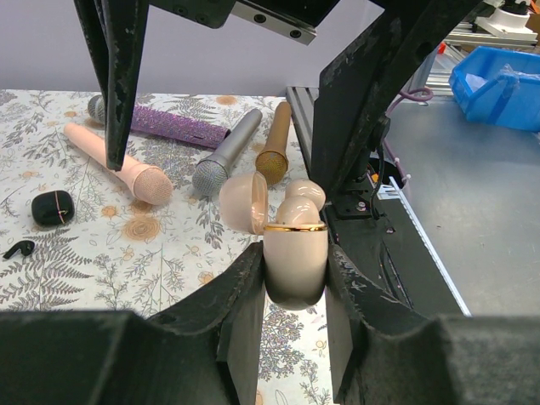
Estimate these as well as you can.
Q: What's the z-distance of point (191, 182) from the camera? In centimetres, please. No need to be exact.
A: Estimated at 55 centimetres.
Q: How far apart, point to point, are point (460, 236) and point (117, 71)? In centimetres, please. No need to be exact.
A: Around 50 centimetres.
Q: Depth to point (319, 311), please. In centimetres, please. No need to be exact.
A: 40 centimetres or so.
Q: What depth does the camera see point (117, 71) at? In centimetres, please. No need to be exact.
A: Point (117, 71) sits about 12 centimetres away.
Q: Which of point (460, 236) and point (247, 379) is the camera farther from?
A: Point (460, 236).
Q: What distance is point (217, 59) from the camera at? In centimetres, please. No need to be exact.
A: Maybe 75 centimetres.
